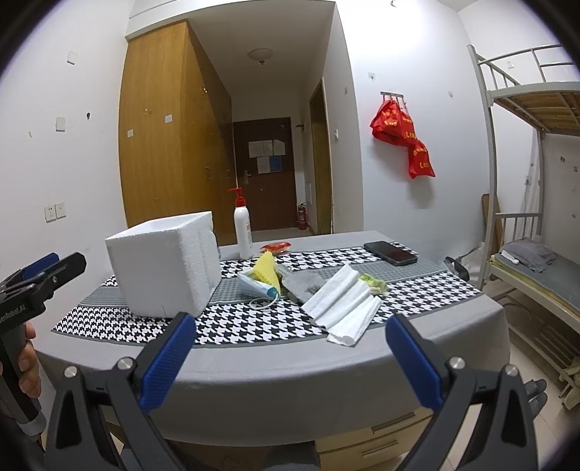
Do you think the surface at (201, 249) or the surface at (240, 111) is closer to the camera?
The surface at (201, 249)

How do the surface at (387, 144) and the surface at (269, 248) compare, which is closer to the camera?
The surface at (269, 248)

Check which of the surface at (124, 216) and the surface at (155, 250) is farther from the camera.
The surface at (124, 216)

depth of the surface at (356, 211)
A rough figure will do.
1.7 m

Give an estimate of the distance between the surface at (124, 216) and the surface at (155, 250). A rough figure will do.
1.7 m

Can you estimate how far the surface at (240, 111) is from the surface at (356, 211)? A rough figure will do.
3.2 m

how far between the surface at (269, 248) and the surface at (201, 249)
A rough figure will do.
0.3 m

